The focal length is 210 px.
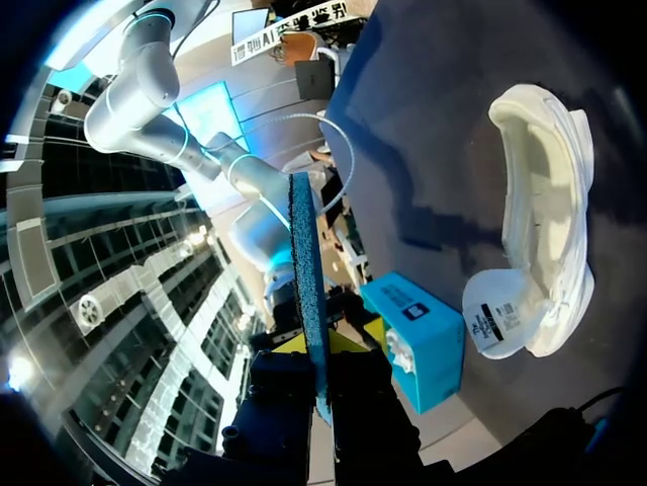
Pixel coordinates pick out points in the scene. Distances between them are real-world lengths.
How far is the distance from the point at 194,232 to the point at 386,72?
697.6cm

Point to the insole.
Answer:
(305, 263)

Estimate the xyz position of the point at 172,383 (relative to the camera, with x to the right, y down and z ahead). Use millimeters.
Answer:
(-2801, 2529, 2661)

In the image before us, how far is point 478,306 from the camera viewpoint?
130 millimetres

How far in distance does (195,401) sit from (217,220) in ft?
13.345

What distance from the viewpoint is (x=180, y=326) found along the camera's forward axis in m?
3.656

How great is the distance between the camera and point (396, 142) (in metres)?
0.399

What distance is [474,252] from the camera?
295mm

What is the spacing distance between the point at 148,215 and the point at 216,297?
2999 mm

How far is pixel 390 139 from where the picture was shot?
416mm

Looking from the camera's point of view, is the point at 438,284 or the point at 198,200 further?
the point at 198,200

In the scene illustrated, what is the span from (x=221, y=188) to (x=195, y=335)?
13.132 ft

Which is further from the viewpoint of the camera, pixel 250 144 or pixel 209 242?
pixel 209 242

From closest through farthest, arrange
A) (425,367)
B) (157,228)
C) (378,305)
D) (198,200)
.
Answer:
(425,367) < (378,305) < (198,200) < (157,228)

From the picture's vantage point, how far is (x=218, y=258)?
6435mm

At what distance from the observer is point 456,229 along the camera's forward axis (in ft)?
1.073

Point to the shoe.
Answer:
(547, 222)

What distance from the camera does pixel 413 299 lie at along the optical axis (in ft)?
1.677

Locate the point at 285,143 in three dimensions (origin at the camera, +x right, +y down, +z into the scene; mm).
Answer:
(-352, -1013, 1878)
